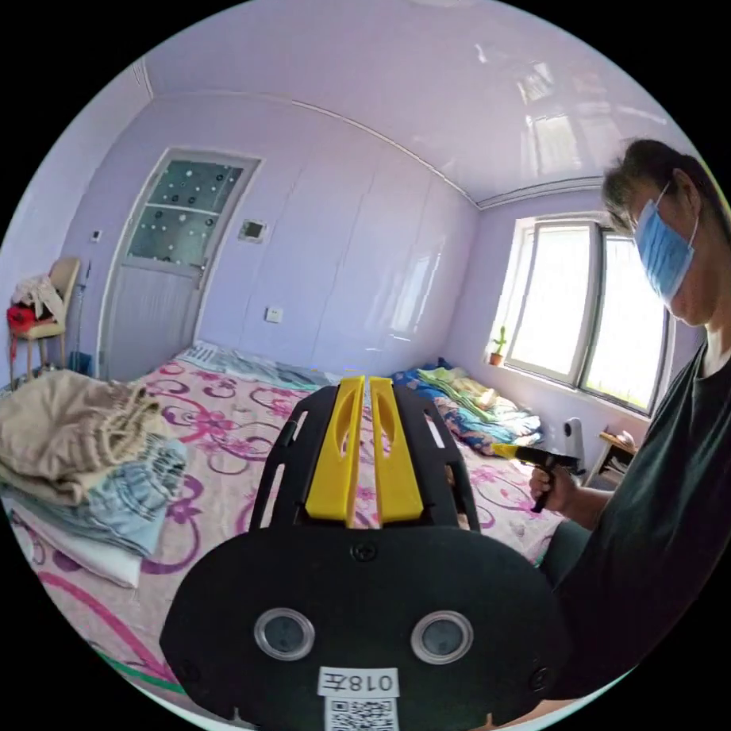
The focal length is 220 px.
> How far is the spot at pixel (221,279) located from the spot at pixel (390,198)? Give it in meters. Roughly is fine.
Roughly 1.55 m in a straight line.
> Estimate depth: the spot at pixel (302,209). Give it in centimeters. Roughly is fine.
I'd say 147 cm.
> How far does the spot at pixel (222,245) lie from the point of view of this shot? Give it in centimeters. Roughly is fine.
The camera is 131 cm from the spot at pixel (222,245).
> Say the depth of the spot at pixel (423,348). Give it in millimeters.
It's about 2212 mm away.
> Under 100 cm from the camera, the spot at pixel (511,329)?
No
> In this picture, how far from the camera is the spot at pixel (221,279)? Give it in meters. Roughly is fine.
Around 1.37 m.
